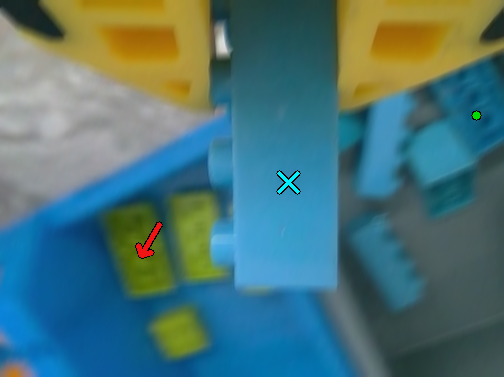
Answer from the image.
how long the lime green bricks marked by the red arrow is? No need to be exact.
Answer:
65 millimeters
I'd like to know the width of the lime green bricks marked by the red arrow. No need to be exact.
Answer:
38 millimeters
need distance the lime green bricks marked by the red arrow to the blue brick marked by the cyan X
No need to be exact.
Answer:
253 millimeters
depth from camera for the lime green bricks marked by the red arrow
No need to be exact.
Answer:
309 millimeters
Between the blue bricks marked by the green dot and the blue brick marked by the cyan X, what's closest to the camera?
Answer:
the blue brick
